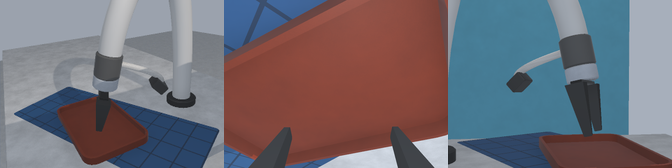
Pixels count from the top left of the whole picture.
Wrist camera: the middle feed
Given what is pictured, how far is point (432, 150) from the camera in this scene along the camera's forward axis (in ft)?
0.820

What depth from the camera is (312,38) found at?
0.437ft

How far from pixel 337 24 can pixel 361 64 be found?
3.9 cm

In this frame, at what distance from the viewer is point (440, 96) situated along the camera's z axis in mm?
166

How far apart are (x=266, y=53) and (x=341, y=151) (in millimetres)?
156

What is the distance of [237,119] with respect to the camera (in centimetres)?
21.7

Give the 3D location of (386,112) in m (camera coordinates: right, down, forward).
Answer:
(0.055, 0.031, 0.190)

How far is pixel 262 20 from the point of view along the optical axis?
129 millimetres

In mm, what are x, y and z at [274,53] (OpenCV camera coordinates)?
(-50, -25, 145)

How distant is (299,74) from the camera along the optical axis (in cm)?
16.0

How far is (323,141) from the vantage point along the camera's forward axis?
24.4cm

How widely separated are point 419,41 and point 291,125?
0.552 ft

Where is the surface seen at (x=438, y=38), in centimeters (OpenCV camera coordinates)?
(7.4, -3.3, 12.5)

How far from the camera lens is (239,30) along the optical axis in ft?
0.448

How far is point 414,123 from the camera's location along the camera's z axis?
0.201 meters

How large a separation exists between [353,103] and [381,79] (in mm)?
42
